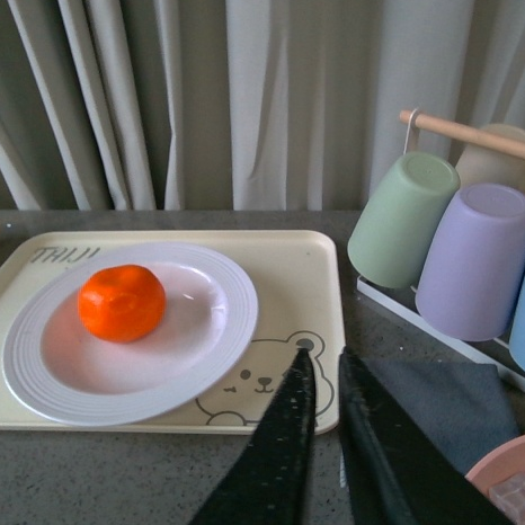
Q1. Looking at the picture, what's the actual width of the orange at pixel (122, 300) in inches? Digits only.
A1. 2.9

Q2. how far is the plate at pixel (77, 379) from the grey cloth at pixel (457, 401) in real life
In inches, please. Digits only.
A2. 12.3

